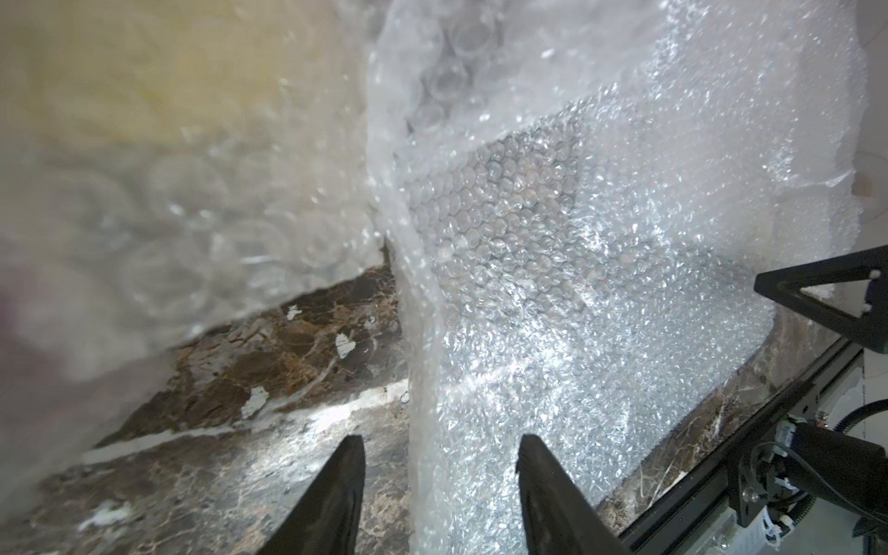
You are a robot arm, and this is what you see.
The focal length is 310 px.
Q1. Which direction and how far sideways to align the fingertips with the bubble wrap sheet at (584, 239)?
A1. right: 3.6 inches

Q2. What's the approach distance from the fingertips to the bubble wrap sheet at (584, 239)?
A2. 4.9 inches

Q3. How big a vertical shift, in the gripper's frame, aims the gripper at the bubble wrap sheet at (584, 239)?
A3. up: 0.7 inches

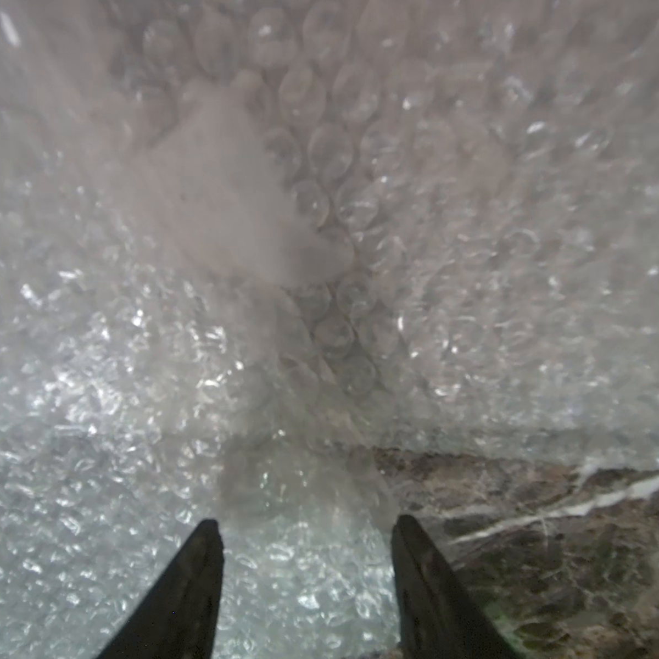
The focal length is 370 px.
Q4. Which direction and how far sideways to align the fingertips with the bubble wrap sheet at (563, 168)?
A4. right: 2.1 inches

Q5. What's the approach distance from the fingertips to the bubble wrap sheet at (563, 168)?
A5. 0.8 inches

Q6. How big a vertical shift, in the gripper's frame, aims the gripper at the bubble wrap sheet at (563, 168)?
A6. up: 3.2 inches

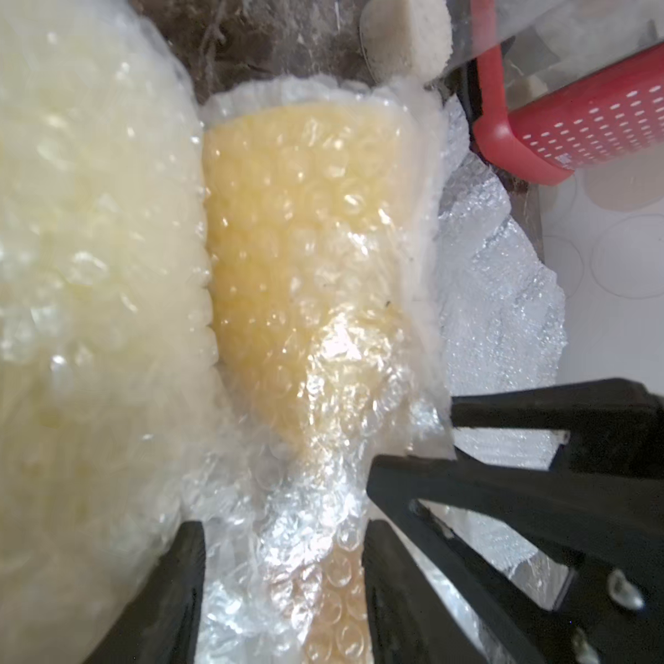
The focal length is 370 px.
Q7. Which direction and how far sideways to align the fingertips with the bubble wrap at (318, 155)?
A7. right: 0.4 inches

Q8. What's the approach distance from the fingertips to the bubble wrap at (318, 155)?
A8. 1.7 inches

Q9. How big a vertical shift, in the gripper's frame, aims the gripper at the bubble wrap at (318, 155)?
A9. up: 3.2 inches

